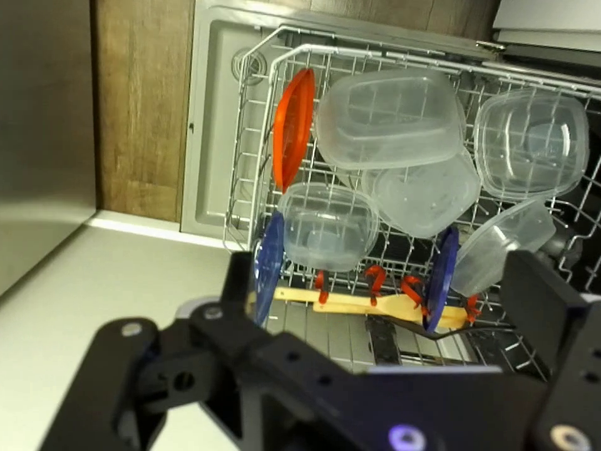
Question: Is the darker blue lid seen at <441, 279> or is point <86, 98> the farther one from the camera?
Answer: My answer is point <86, 98>.

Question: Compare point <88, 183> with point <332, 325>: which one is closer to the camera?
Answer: Point <332, 325> is closer.

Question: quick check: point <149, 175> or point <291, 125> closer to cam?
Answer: Closer: point <291, 125>

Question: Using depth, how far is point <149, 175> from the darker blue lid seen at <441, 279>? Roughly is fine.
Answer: Estimated: 0.94 m.

